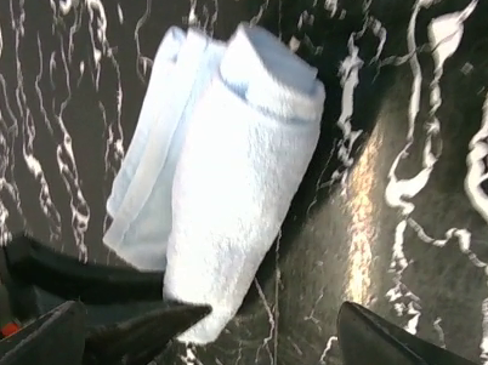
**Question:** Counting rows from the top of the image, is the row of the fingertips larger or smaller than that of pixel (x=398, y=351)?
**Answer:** smaller

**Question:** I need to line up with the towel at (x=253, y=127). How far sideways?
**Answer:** 20 millimeters to the right

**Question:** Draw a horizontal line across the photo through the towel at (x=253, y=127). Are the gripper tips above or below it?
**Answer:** below

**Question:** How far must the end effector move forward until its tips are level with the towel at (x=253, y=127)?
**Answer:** 108 millimeters

